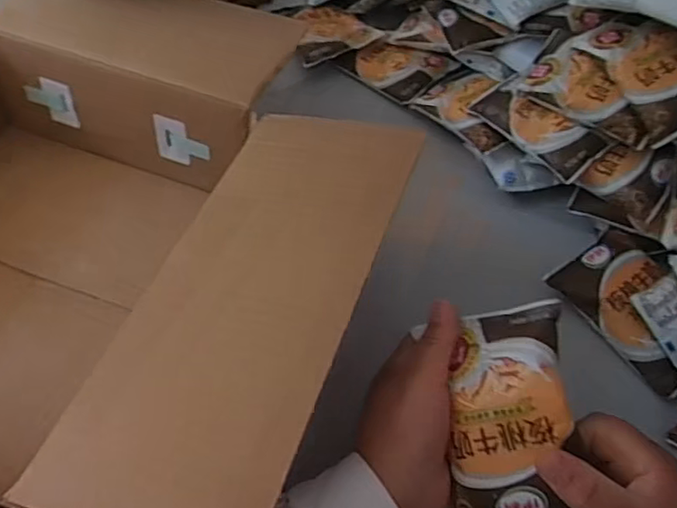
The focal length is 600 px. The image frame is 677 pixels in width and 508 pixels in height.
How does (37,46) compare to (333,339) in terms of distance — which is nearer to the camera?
(333,339)

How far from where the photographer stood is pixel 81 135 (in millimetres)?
576

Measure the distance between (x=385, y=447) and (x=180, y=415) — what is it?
0.117 meters

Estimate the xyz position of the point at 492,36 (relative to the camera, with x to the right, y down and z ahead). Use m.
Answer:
(0.161, -0.229, 0.618)

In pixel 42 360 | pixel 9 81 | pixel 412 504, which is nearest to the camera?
pixel 412 504

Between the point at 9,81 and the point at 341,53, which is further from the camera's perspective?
the point at 341,53

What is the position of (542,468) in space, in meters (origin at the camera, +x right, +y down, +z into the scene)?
(0.112, 0.117, 0.324)

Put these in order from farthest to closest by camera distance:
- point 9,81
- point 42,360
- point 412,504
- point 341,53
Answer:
point 341,53 > point 9,81 > point 42,360 > point 412,504

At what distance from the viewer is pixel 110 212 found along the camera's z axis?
1.832ft

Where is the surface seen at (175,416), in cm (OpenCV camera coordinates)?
(-8.8, 8.8, 33.7)

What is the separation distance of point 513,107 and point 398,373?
295 mm

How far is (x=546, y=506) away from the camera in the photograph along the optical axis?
0.334 meters

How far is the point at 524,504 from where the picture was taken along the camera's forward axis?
0.341 m

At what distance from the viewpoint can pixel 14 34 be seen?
0.530 meters

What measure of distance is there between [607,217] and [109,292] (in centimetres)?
42.7

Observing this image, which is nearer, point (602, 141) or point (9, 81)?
point (602, 141)

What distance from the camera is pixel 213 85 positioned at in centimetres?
50.2

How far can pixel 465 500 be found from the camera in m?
0.358

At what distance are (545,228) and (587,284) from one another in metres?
0.066

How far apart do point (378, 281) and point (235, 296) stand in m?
0.316

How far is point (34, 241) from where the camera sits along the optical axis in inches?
21.38

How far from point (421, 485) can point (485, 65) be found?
45.9 cm

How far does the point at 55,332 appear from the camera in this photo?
49.5 centimetres
